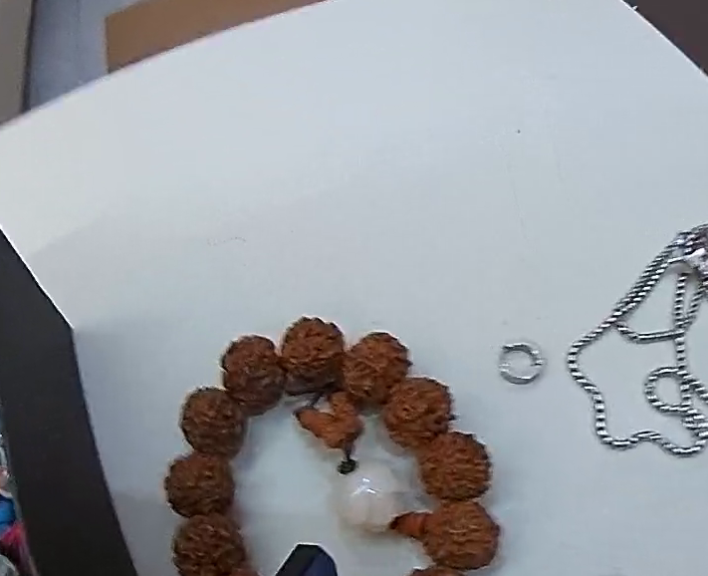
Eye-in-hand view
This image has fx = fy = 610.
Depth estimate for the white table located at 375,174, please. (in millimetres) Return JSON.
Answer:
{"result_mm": 217}
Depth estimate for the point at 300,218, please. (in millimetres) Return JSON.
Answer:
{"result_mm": 208}
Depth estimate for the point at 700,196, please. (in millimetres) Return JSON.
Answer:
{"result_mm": 202}
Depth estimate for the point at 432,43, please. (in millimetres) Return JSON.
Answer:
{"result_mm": 258}
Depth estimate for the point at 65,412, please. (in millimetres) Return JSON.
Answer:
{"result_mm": 154}
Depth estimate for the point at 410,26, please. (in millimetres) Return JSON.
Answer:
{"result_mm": 266}
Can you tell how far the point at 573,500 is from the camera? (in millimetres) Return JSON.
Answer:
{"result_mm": 148}
